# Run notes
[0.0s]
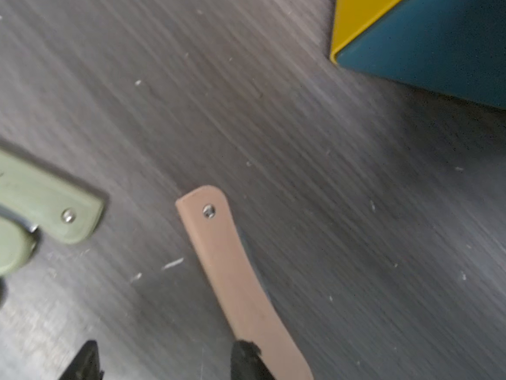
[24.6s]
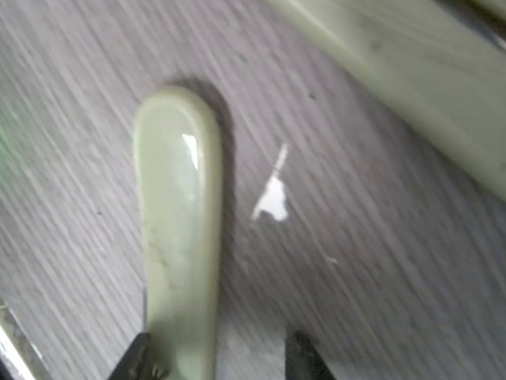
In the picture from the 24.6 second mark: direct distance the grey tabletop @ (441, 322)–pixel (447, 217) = 3 centimeters
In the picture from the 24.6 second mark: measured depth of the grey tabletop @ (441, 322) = 9 centimeters
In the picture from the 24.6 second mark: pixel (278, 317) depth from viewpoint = 10 centimeters
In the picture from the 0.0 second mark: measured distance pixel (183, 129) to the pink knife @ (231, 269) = 6 centimeters
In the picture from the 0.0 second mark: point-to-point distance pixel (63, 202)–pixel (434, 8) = 15 centimeters
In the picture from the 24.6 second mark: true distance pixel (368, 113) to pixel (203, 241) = 5 centimeters
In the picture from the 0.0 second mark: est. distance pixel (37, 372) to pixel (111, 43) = 14 centimeters
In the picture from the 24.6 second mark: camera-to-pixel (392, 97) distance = 7 centimeters
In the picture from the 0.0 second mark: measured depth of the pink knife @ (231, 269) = 13 centimeters
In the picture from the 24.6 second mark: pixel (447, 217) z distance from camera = 8 centimeters
